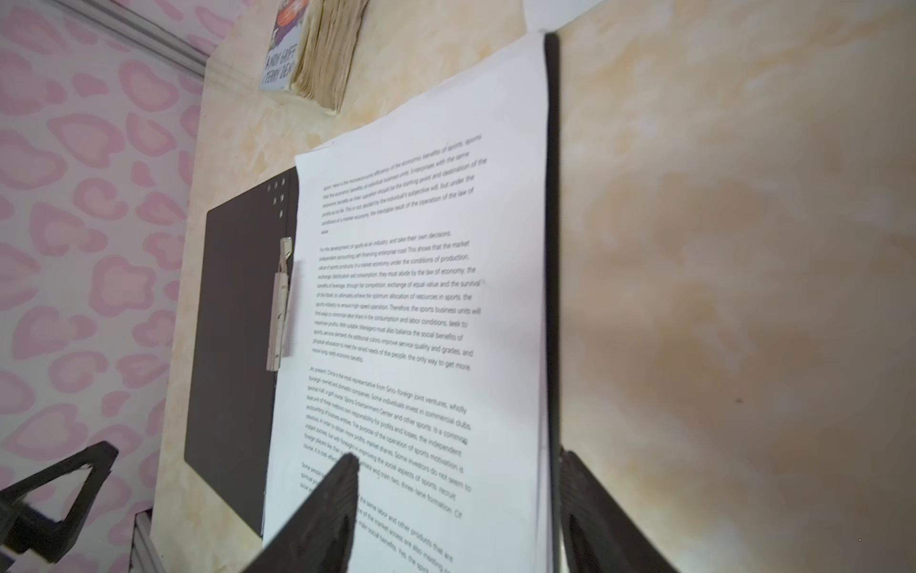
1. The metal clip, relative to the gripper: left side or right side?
Left.
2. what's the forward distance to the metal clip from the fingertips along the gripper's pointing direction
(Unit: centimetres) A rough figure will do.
The metal clip: 16 cm.
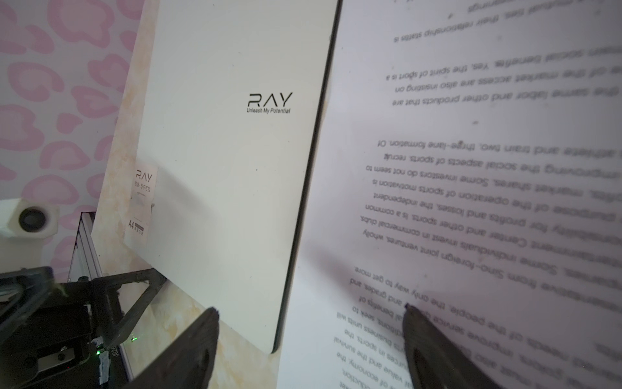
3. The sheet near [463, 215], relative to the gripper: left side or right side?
Right.
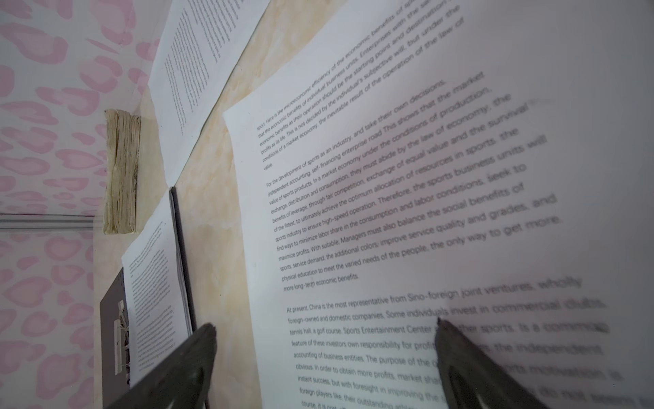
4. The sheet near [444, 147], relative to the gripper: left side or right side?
Right.
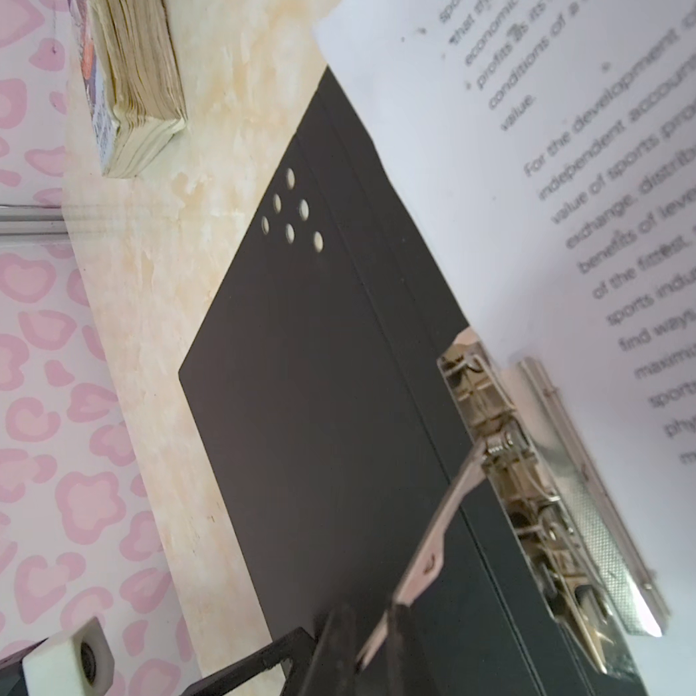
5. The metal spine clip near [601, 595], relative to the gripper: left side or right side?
Right.
